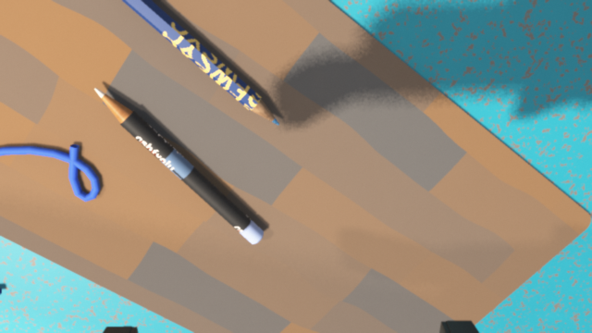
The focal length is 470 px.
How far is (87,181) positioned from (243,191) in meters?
0.08

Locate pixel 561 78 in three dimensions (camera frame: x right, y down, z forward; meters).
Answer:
(0.133, -0.044, 0.237)

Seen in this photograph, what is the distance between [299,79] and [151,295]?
158 millimetres

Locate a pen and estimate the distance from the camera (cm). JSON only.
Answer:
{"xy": [183, 169], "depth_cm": 23.8}

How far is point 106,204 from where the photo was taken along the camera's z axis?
25.5 centimetres

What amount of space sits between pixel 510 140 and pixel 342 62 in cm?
10.1

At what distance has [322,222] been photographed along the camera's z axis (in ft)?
0.87

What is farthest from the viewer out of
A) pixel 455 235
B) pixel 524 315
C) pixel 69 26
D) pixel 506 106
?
pixel 524 315

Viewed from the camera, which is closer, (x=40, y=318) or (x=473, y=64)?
(x=473, y=64)

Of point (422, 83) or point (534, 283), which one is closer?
point (422, 83)

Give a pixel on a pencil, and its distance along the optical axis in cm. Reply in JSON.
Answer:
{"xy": [200, 55], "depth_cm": 21.5}

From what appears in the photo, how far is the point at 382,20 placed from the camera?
22.1 centimetres

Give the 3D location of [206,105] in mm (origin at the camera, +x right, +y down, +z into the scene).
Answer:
(-44, -30, 234)

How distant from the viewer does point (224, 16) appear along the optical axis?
0.708 ft

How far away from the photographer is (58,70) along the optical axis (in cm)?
22.3

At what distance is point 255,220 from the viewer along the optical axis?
26.3 cm

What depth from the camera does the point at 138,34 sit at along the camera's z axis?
0.714 feet

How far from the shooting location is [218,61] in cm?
21.9

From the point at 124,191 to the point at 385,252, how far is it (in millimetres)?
151
